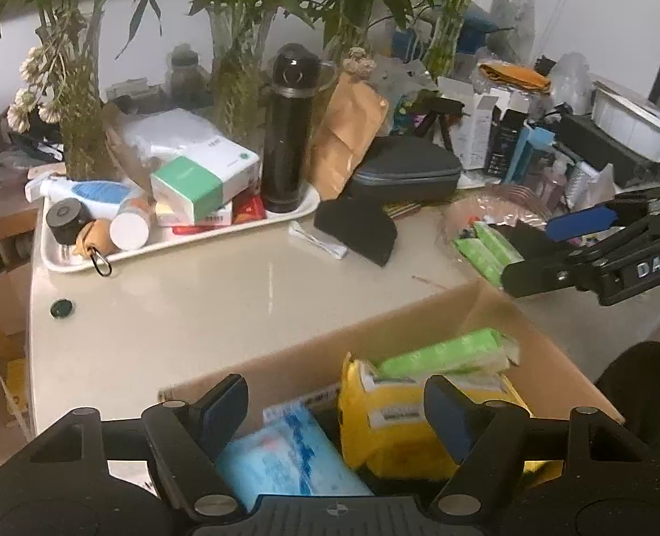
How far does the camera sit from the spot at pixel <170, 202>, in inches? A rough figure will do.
The camera is 21 in from the spot at pixel <170, 202>.
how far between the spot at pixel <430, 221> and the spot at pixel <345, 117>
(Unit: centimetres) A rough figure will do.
About 22 cm.
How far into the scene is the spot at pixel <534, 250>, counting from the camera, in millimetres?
About 582 mm.
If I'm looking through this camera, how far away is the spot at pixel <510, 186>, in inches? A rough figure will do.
The spot at pixel <510, 186> sits about 26 in away.
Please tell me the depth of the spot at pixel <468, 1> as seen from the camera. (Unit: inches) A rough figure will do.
Its depth is about 27 in.
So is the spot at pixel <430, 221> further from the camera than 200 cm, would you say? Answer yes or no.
no
